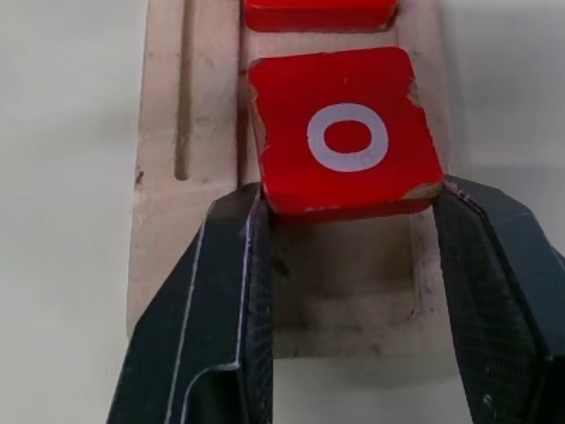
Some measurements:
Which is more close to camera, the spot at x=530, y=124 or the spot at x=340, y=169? The spot at x=340, y=169.
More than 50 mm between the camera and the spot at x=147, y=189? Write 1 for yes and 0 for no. 1
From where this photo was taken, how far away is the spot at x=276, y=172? Approximately 91 mm.
